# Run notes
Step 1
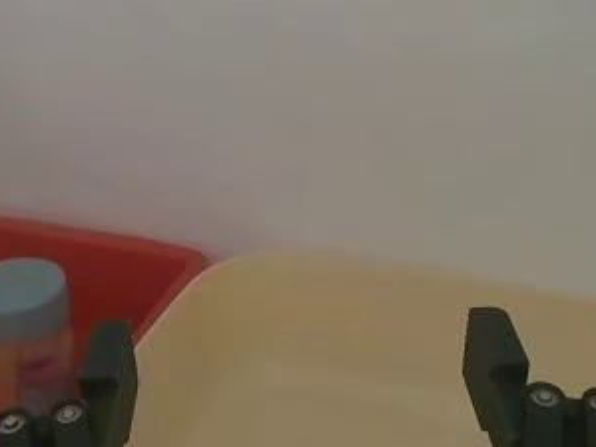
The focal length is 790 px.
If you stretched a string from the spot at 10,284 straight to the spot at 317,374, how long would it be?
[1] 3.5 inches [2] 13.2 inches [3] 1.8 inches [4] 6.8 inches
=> [4]
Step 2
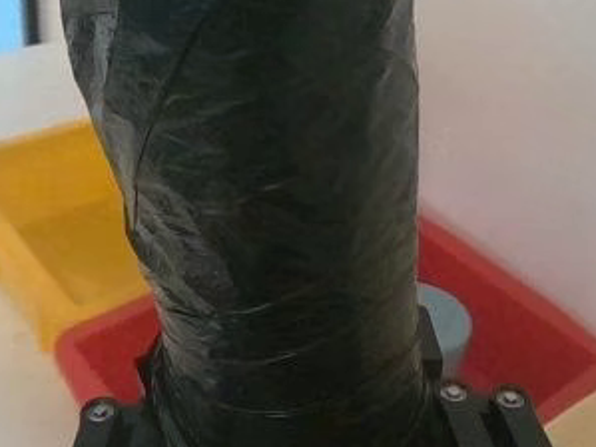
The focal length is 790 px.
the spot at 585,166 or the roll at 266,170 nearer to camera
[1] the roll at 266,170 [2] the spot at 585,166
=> [1]
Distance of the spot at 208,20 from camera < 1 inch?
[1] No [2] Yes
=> [1]
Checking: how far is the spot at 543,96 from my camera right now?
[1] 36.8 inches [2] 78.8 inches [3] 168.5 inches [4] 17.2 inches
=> [4]
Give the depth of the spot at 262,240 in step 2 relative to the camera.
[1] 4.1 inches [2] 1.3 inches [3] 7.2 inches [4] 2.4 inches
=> [1]
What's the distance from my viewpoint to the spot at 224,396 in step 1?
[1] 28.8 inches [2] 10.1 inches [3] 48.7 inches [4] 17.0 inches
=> [4]
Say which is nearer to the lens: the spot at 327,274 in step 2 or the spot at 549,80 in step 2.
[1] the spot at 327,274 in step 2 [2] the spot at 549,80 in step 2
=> [1]
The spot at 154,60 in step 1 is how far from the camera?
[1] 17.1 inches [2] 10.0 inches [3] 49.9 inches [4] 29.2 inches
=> [1]
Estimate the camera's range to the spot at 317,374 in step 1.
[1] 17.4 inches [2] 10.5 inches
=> [1]
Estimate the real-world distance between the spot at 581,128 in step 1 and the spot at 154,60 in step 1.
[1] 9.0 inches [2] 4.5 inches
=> [1]
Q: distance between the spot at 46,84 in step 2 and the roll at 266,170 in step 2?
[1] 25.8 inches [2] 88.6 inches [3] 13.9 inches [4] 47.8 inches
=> [1]
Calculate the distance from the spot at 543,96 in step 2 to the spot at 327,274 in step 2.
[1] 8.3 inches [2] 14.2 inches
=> [2]
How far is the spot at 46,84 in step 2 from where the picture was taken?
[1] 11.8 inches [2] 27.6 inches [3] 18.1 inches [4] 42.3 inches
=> [2]
